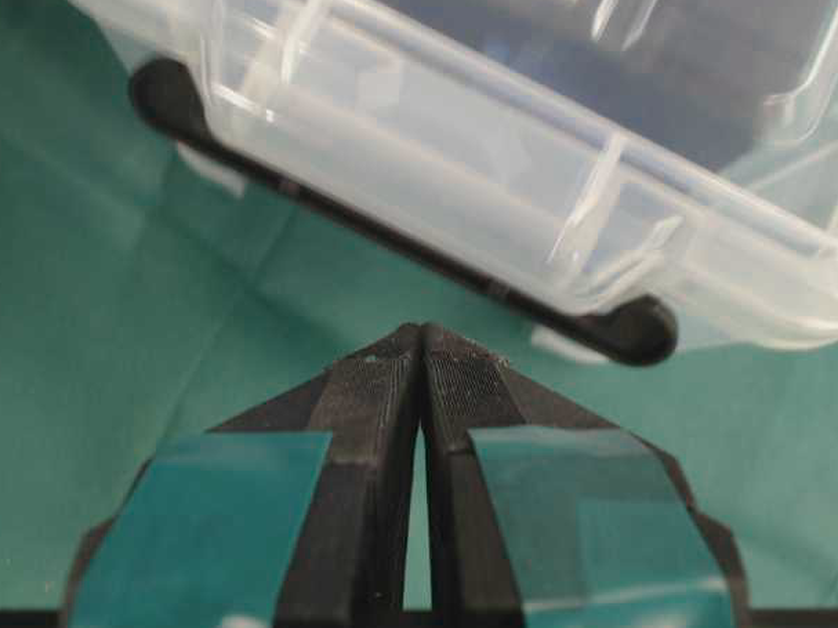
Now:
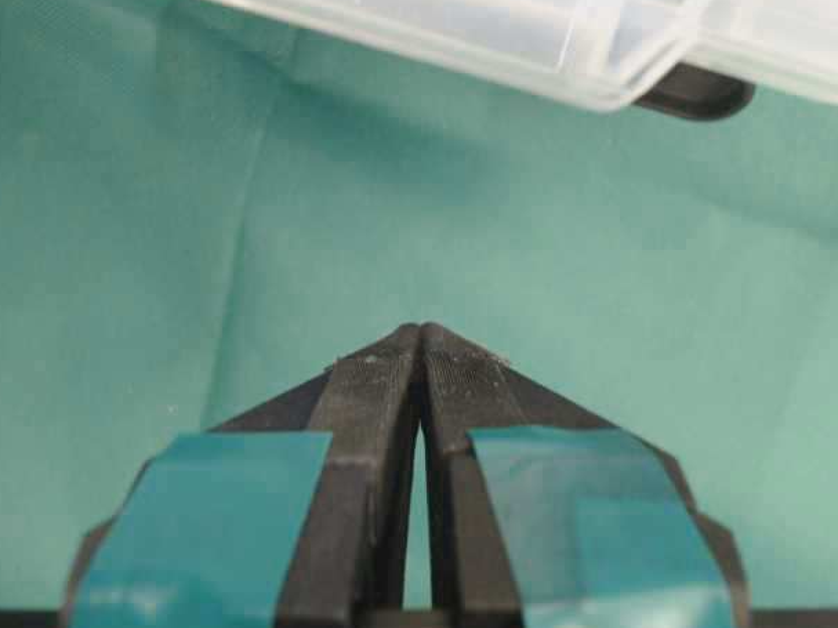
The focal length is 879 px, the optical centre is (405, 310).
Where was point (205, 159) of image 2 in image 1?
[158, 343]
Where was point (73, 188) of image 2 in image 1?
[21, 346]
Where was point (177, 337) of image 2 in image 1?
[82, 512]
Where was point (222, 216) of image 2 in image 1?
[161, 398]
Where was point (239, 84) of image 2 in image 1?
[208, 282]
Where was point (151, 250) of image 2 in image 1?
[81, 419]
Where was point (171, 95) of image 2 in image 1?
[142, 280]
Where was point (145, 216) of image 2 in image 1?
[85, 385]
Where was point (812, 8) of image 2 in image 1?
[744, 255]
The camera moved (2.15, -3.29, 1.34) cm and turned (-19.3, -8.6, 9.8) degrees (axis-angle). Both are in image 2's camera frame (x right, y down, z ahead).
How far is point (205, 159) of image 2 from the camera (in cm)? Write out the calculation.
Match in image 1: (158, 343)
Lens distortion: small
Corrected for the turn = (158, 343) rotated by (19.3, 8.6, -9.8) degrees = (273, 75)
Parallax in y = 75 - 159 = -84 px
Pixels from centre = 75 - 310 = -235 px
Depth = (focal length * move down - pixels from centre * move ahead) / parallax = (879 * (-3.29) - (-235) * 1.34) / (-84) = (-2891.91 - (-314.9)) / (-84) = -2577.01 / (-84) = 30.7 cm
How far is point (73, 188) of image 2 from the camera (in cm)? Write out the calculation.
Match in image 1: (21, 346)
Lens distortion: small
Corrected for the turn = (21, 346) rotated by (19.3, 8.6, -9.8) degrees = (147, 103)
Parallax in y = 103 - 188 = -85 px
Pixels from centre = 103 - 310 = -207 px
Depth = (focal length * move down - pixels from centre * move ahead) / parallax = (879 * (-3.29) - (-207) * 1.34) / (-85) = (-2891.91 - (-277.38)) / (-85) = -2614.53 / (-85) = 30.8 cm
